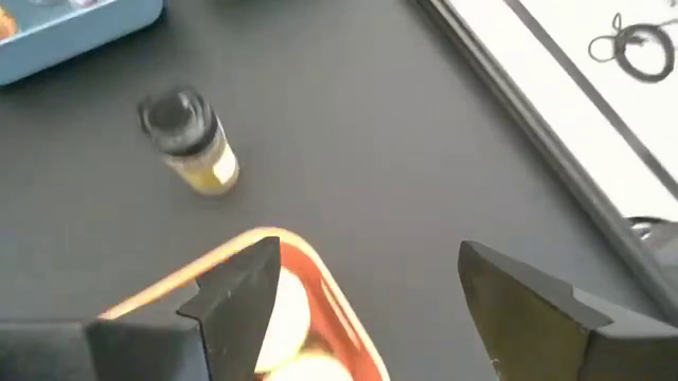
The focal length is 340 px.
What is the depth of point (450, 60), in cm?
36.7
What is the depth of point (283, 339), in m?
0.173
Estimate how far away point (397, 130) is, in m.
0.337
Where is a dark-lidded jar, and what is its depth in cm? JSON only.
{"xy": [182, 126], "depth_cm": 20.0}
